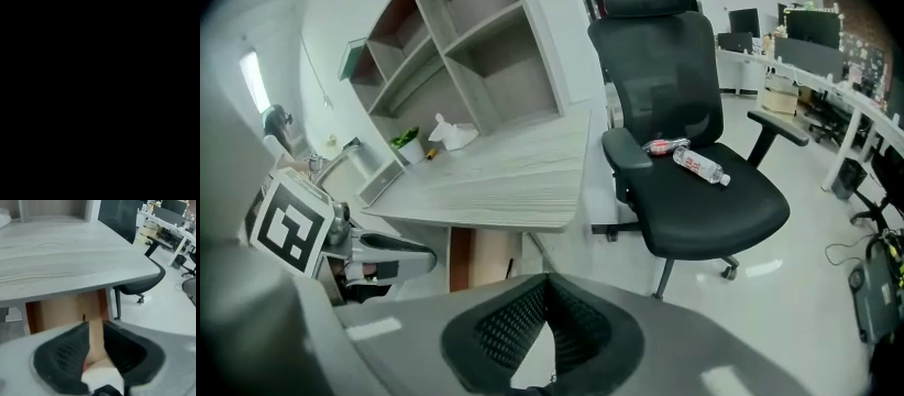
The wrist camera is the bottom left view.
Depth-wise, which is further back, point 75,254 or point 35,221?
Point 35,221
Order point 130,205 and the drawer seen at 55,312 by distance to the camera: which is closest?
The drawer seen at 55,312
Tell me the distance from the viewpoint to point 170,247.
601mm
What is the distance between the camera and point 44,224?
232mm
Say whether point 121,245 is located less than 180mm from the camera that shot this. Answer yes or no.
No
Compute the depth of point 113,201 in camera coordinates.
505mm
